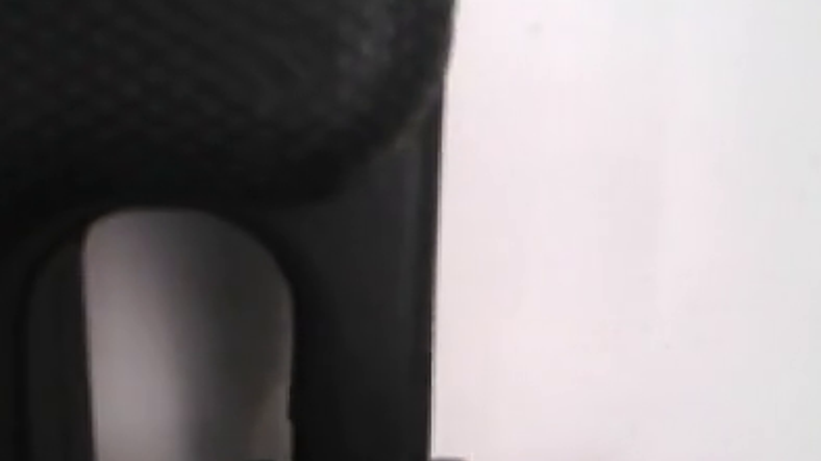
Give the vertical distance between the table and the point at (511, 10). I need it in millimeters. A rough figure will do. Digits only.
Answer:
0
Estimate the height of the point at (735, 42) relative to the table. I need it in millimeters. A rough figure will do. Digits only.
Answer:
0
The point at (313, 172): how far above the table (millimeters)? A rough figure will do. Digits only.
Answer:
57
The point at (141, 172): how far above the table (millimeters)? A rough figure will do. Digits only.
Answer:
56
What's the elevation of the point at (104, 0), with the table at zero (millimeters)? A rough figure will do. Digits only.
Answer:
57
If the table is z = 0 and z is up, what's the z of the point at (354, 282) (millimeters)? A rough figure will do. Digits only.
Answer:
50
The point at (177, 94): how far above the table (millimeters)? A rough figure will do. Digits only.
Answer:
58
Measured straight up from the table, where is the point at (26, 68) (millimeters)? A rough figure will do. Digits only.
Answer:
56
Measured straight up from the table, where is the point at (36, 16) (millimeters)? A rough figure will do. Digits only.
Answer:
56
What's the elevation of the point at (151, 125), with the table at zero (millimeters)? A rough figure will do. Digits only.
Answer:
57
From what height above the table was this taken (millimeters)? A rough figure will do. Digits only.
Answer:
139
